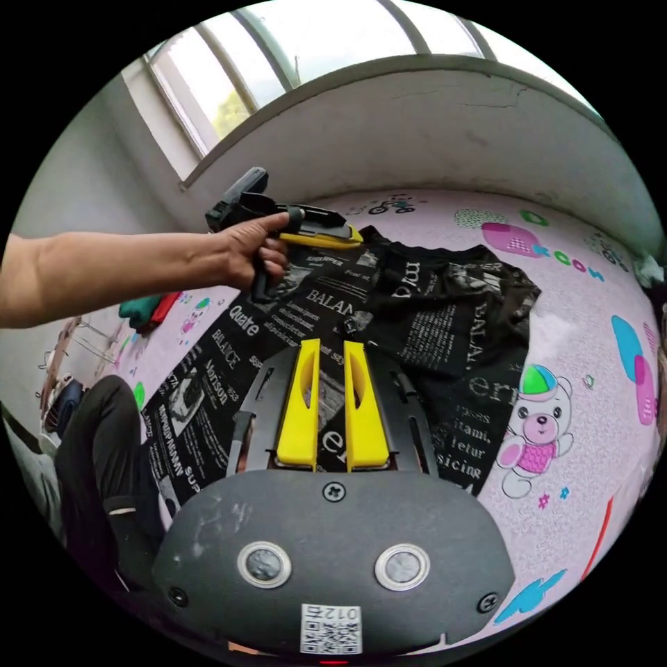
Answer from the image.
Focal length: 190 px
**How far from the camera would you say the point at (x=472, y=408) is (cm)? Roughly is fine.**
16 centimetres

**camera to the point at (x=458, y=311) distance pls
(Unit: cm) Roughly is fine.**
22 centimetres

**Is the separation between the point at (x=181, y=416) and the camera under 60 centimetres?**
yes

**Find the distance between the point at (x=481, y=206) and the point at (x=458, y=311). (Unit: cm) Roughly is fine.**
43 centimetres

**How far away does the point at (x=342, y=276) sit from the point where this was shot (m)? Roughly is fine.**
0.33 metres

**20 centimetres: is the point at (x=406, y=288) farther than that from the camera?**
yes

